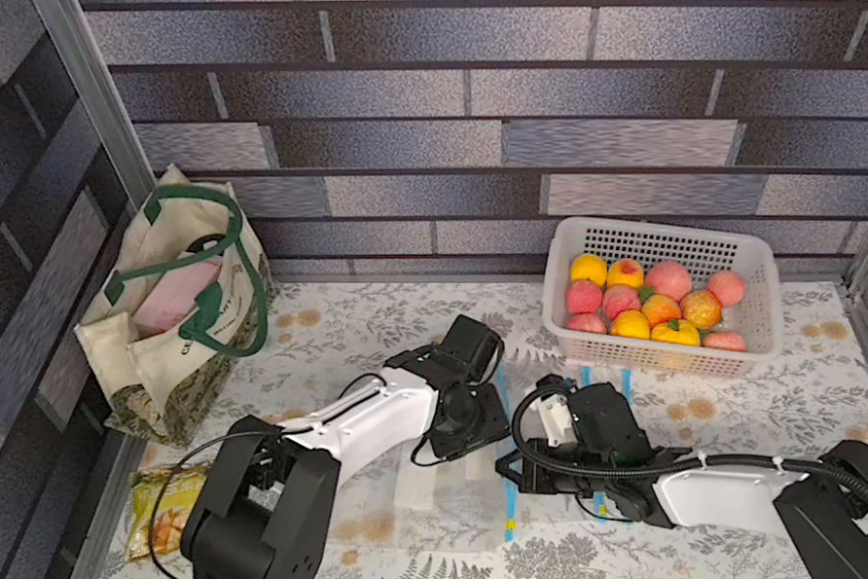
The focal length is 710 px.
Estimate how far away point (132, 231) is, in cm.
99.0
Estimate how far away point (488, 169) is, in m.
1.109
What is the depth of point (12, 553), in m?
0.825
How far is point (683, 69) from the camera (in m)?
0.987
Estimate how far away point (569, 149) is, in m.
1.082
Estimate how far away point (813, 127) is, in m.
1.056
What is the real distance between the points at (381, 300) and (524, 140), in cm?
36.3
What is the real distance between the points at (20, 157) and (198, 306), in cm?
26.2
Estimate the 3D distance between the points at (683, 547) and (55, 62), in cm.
103.7
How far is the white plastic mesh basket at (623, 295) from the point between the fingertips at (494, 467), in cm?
37.3
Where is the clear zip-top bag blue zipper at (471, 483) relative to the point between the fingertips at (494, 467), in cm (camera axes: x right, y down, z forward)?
-3.2, 2.9, 4.4
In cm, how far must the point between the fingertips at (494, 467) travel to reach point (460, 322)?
23.3
